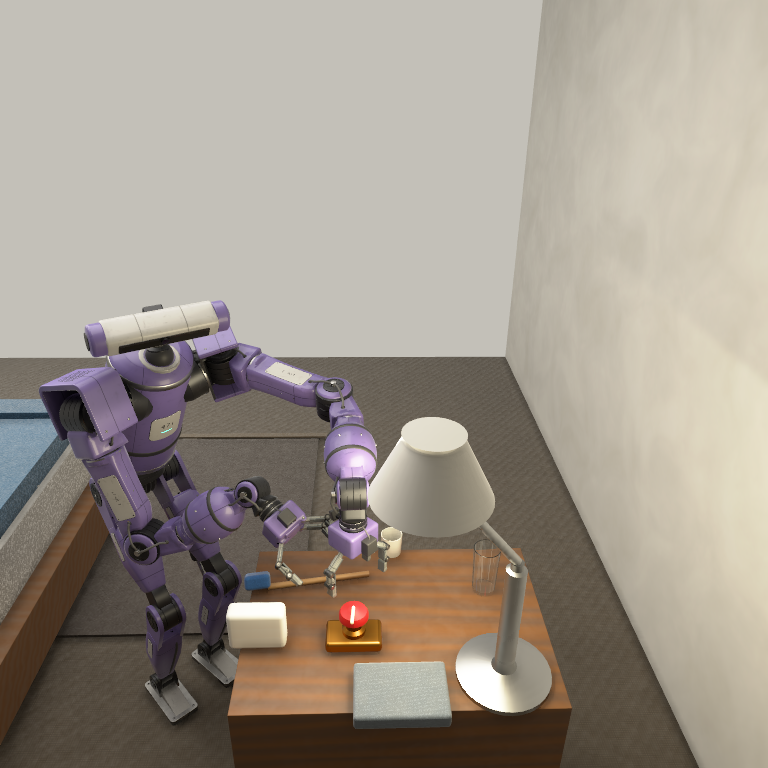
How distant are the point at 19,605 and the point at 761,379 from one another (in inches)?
95.41

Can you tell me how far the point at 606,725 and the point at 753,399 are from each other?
1206 mm

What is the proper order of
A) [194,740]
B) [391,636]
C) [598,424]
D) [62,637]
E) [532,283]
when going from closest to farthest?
[391,636] → [194,740] → [62,637] → [598,424] → [532,283]

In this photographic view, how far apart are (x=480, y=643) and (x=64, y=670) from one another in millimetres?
1677

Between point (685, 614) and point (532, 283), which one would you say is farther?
point (532, 283)

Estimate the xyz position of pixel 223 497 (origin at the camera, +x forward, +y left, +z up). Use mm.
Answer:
(1616, 391, -277)

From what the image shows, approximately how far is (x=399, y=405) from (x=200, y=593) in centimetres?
184.6

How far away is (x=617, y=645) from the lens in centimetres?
251.4

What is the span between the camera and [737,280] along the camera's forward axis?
6.122ft

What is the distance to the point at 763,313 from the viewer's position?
1.75 metres

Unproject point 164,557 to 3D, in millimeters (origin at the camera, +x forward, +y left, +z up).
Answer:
(2887, 956, -756)

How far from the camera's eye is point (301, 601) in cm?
164.9

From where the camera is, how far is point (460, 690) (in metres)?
1.43

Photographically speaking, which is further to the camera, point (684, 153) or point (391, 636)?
point (684, 153)

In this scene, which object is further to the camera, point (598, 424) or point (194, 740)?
point (598, 424)

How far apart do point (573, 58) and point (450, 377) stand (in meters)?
2.07

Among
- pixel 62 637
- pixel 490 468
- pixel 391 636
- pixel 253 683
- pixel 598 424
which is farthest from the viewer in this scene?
pixel 490 468

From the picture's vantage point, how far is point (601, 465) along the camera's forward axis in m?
2.92

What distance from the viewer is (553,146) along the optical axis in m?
3.63

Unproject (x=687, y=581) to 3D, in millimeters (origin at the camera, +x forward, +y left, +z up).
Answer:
(2158, -989, -643)

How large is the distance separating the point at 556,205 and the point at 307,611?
271.9 centimetres

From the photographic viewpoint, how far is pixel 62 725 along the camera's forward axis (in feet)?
7.19

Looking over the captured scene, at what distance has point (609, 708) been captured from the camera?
2273 millimetres
